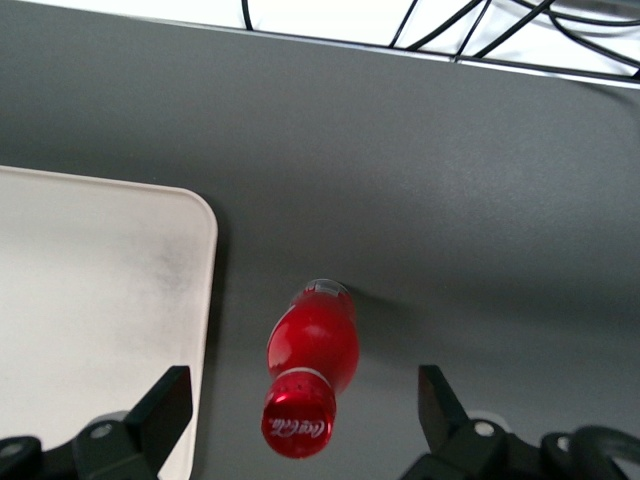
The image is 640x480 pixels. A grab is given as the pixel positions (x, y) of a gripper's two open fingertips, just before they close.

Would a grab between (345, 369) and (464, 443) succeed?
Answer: No

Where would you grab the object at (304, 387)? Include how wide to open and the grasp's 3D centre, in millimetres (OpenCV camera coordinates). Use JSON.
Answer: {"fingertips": [[248, 378], [359, 398]], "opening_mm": 50, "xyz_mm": [-9, 65, 170]}

